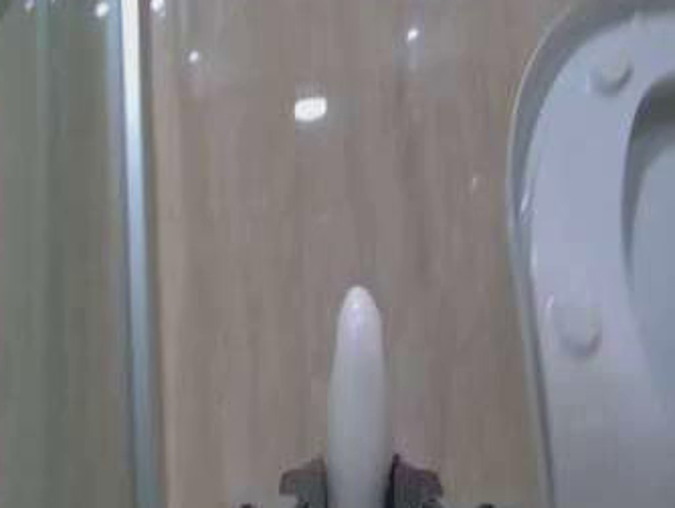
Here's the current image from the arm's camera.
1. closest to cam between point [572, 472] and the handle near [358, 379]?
the handle near [358, 379]
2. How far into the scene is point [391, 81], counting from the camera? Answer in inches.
~36.8 inches
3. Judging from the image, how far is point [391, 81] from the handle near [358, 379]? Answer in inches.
~29.9 inches
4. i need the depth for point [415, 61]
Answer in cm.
~93.7 centimeters
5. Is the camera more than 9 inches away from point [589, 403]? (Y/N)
Y
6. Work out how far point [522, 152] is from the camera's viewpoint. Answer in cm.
~60.8 centimeters
